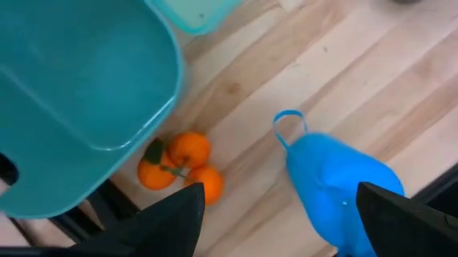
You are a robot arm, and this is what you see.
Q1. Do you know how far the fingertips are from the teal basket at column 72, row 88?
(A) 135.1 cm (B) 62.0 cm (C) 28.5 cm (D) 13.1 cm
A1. (C)

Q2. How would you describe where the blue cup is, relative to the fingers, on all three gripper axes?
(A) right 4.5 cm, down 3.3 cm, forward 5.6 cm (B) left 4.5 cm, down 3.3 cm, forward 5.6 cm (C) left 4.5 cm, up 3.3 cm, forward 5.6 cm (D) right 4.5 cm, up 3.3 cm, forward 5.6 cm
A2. (A)

